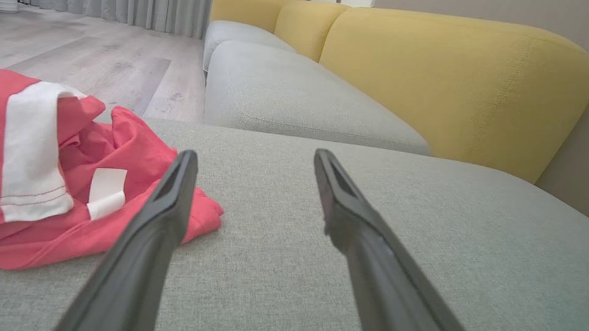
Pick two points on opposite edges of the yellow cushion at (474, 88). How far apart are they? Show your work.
Physical span ≈ 108.2 cm
Endpoints: (324, 48), (578, 117)
Apparent span = sqrt((578 - 324)^2 + (117 - 48)^2) = 263 px
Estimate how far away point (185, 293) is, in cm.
19.2
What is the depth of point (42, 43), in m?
1.941
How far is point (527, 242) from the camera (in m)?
0.340
